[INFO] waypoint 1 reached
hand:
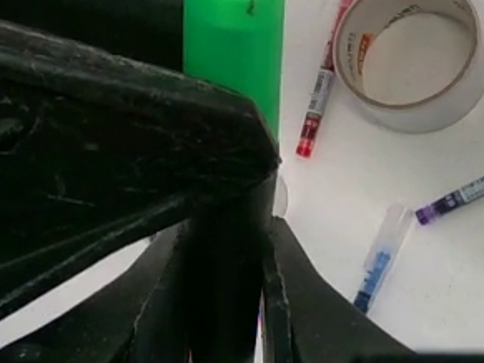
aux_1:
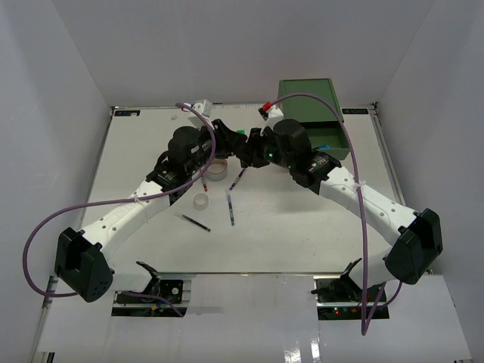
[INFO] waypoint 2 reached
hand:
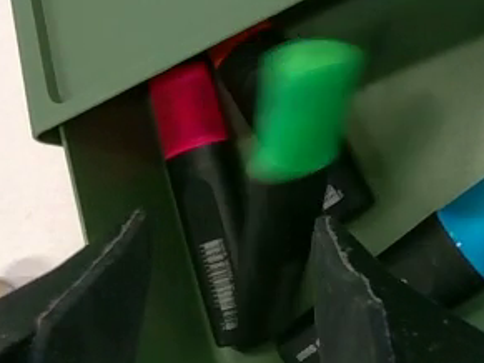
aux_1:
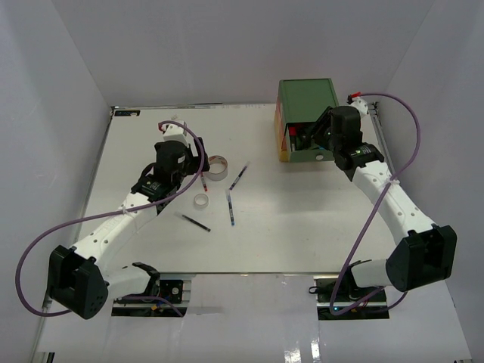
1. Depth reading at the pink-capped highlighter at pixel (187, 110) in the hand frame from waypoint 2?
25cm
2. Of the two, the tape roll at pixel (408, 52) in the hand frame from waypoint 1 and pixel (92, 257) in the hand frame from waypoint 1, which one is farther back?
the tape roll at pixel (408, 52) in the hand frame from waypoint 1
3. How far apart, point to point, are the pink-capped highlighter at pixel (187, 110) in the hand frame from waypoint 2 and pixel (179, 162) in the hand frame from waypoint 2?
2cm
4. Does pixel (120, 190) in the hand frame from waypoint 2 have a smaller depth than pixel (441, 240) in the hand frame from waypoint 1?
yes
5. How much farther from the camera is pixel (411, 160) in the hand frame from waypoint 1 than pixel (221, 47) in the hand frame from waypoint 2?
16cm
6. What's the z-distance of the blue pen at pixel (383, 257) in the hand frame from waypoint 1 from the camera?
39cm
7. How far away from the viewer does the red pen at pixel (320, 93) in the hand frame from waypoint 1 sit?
42cm
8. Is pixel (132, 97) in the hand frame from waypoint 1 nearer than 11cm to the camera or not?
yes
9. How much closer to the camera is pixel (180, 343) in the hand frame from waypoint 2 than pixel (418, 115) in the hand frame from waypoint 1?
13cm
